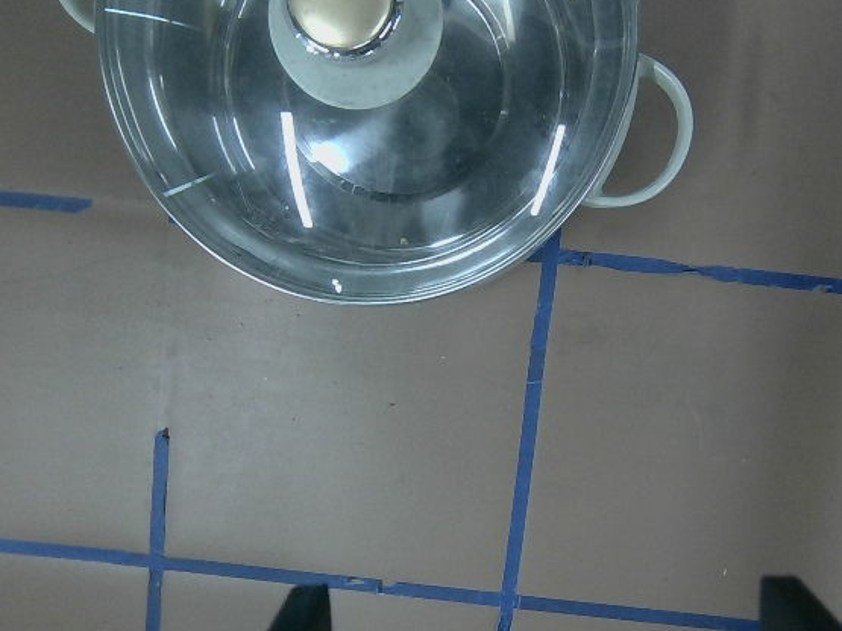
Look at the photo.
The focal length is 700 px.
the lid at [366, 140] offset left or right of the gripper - Left 8.5 centimeters
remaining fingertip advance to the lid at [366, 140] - 27.1 centimeters
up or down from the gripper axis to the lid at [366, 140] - Up
